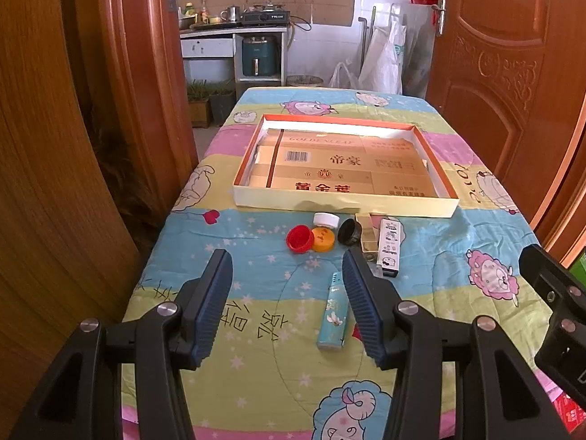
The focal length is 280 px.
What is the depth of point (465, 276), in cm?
25.7
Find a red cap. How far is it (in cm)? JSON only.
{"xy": [299, 239], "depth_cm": 29.9}
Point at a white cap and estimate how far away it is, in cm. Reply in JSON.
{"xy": [322, 219], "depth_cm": 30.8}
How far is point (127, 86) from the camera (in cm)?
24.7
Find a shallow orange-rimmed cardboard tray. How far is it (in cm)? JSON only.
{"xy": [337, 164], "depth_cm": 42.3}
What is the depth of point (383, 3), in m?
1.802
